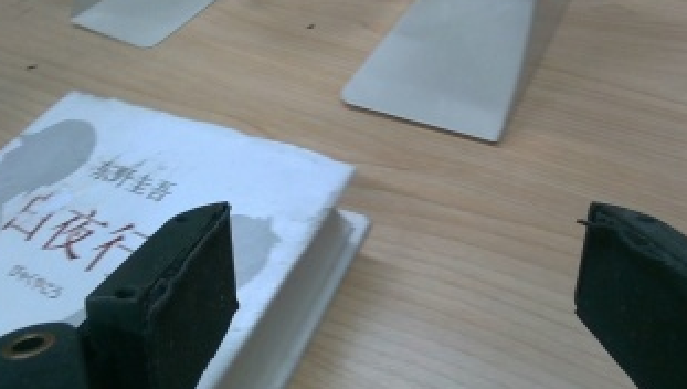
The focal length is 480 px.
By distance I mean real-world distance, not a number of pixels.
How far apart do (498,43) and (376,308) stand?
15.8cm

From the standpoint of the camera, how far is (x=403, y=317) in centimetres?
16.8

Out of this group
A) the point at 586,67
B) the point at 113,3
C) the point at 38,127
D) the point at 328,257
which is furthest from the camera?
the point at 113,3

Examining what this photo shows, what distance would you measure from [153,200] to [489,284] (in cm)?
12.0

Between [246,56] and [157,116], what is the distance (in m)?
0.106

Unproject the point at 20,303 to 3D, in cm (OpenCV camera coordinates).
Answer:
(-9.6, 3.3, 14.6)

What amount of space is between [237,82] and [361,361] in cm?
17.3

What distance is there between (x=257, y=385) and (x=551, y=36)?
21.4 centimetres

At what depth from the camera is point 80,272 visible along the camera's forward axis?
15.0 cm

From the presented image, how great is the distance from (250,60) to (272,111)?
5.0 cm

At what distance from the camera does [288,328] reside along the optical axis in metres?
0.165

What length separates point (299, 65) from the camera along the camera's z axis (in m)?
0.270

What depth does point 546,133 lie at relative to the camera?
20.7cm

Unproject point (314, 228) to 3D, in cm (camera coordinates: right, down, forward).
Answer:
(-0.9, 1.0, 14.7)

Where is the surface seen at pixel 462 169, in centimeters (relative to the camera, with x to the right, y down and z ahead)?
(5.1, -1.1, 20.4)

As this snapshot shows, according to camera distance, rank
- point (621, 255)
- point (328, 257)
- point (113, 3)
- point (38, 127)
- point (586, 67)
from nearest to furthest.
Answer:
point (621, 255), point (328, 257), point (38, 127), point (586, 67), point (113, 3)

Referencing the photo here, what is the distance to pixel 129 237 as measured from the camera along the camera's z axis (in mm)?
155

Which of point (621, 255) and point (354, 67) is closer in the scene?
point (621, 255)

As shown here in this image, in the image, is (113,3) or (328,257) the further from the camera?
(113,3)

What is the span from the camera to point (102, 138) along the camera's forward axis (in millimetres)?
191

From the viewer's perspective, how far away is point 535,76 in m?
0.231

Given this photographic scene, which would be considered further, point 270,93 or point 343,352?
point 270,93

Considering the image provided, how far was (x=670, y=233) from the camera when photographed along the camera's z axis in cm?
7.8
